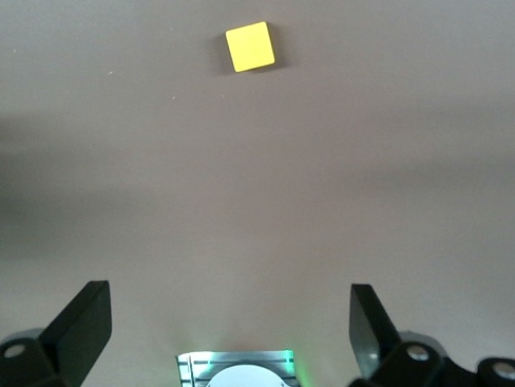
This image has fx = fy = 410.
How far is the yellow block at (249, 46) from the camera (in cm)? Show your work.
Physical size: about 4.8 cm
Edge pixels: (245, 27), (255, 67)
Apparent size = sqrt((255 - 245)^2 + (67 - 27)^2) = 41 px
Distance = focal length * physical size / apparent size = 410 * 4.8 / 41 = 48.0 cm
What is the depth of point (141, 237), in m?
0.621
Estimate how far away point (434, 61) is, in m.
0.534
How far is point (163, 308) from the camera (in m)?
0.658
